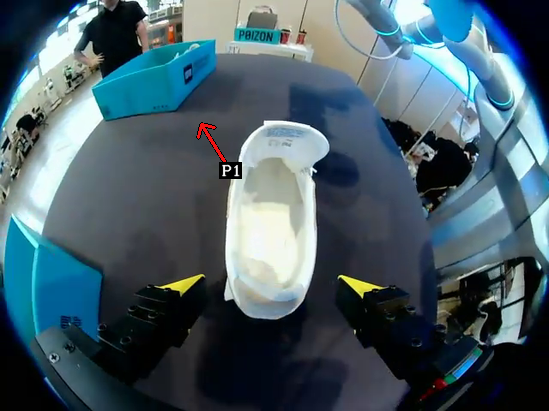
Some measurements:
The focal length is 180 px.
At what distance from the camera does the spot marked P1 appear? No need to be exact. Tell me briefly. 35 centimeters or so.
